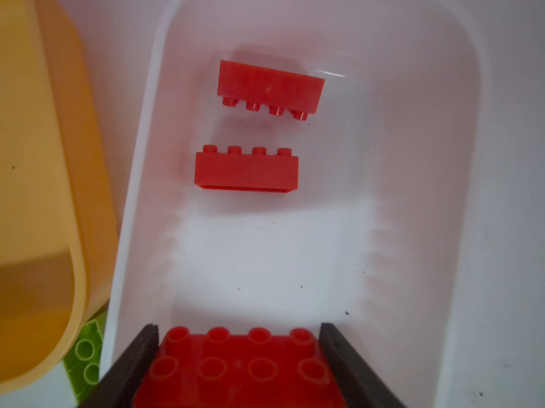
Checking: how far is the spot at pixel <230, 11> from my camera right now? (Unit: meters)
~0.134 meters.
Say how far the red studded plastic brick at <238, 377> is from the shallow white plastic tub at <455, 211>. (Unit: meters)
~0.121 meters.
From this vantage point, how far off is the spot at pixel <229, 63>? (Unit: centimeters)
~14.3 centimeters.
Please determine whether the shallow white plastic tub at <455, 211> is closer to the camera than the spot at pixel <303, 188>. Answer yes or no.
Yes.
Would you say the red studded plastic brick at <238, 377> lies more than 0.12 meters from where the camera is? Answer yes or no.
No.
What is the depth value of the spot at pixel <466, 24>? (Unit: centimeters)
~13.2 centimeters.
